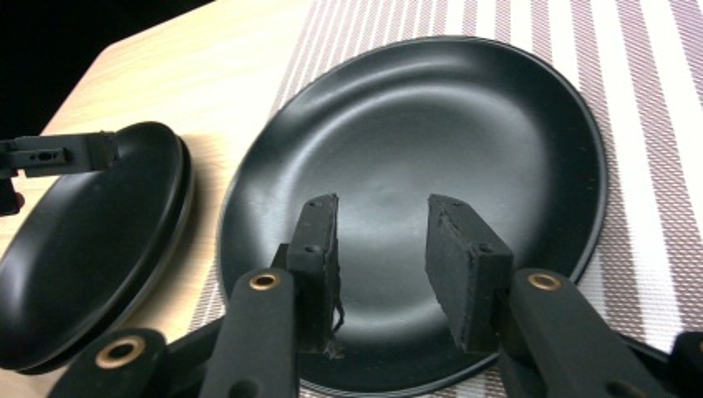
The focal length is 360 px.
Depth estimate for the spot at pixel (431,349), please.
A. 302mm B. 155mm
B

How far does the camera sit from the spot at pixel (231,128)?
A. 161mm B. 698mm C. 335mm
C

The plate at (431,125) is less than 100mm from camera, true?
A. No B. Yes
A

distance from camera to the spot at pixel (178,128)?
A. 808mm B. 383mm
B

